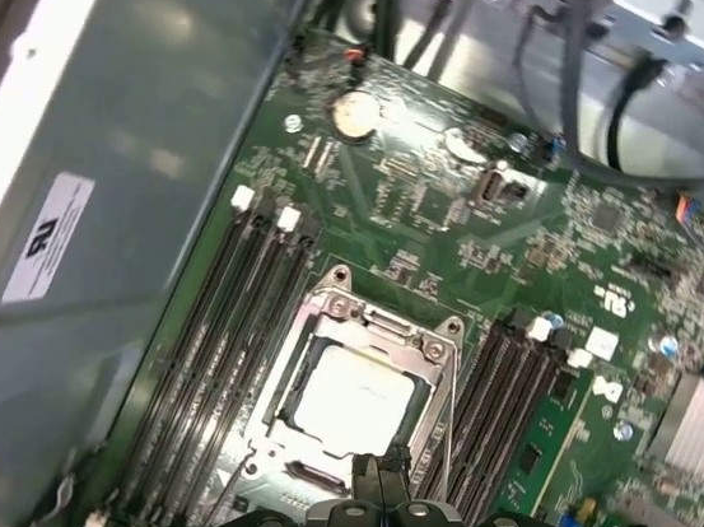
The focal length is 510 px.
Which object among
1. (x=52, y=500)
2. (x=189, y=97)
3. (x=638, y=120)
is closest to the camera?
(x=189, y=97)

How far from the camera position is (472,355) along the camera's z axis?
227mm

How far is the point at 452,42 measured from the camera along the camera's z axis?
0.244m

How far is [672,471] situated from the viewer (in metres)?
0.232

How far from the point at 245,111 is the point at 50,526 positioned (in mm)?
187

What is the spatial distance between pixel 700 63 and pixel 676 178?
0.264 feet

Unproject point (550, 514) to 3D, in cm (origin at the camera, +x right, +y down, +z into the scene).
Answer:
(9.2, 11.6, 22.9)

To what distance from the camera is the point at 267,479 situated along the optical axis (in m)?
0.221

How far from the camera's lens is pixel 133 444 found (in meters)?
0.217

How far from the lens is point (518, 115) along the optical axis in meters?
0.242

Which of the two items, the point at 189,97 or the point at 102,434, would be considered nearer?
the point at 189,97

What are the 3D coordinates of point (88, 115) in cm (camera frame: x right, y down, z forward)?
(-5.4, -3.0, 10.2)

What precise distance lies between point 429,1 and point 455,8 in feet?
0.042

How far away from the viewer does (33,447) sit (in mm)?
153

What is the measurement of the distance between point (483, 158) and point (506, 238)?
0.038 meters

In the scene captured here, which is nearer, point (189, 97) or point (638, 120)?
point (189, 97)

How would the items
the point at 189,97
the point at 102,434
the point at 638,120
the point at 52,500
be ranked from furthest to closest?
1. the point at 638,120
2. the point at 102,434
3. the point at 52,500
4. the point at 189,97

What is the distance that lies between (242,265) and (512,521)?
150 millimetres

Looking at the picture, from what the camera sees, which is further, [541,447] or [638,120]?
[638,120]

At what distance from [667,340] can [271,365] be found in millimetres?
178

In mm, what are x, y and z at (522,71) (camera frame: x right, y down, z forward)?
(82, -92, 245)

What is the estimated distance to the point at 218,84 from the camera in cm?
16.8

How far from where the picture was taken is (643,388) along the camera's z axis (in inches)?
9.12
